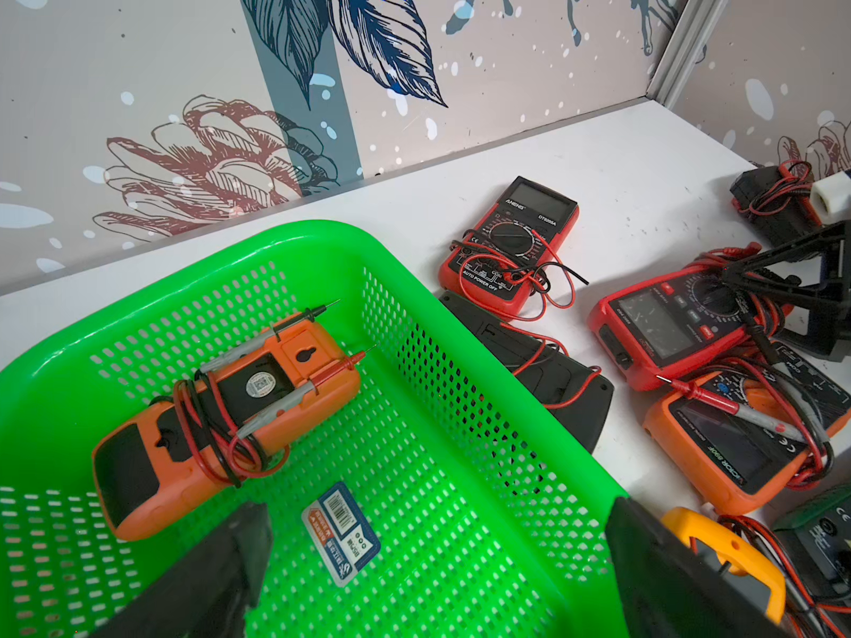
**Question:** From the camera's viewpoint, would 'go right of the red meter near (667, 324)' be a good hint for finding the orange multimeter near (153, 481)?
**Answer:** No.

**Question:** If the orange multimeter slid into the red meter, which way would the red meter get knocked from the camera's view, right or left?
**Answer:** Right.

**Question:** If objects in the photo were listed from top to bottom, which of the red meter or the orange multimeter would come later?
**Answer:** The orange multimeter.

